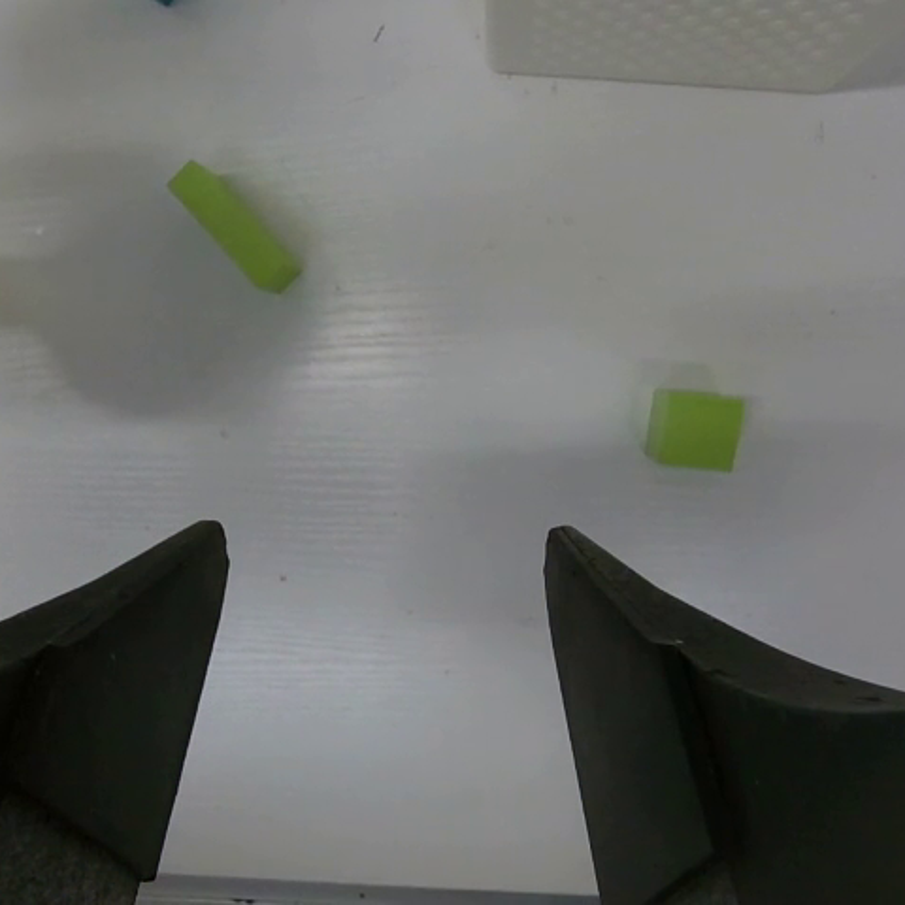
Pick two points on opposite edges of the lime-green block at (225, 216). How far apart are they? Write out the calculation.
True size ~ 5.4 cm
Opposite edges: (182, 169), (288, 285)
Size in the image = sqrt((288 - 182)**2 + (285 - 169)**2) = 157 px
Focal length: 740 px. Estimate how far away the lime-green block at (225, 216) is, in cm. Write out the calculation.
Depth = focal length * true size / size in the image = 740 * 5.4 / 157 = 25.5 cm
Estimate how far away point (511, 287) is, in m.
0.28
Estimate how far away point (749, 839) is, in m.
0.06
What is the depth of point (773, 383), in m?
0.27
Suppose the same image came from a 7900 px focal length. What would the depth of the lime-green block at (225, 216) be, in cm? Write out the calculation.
Depth = focal length * true size / size in the image = 7900 * 5.4 / 157 = 271.7 cm
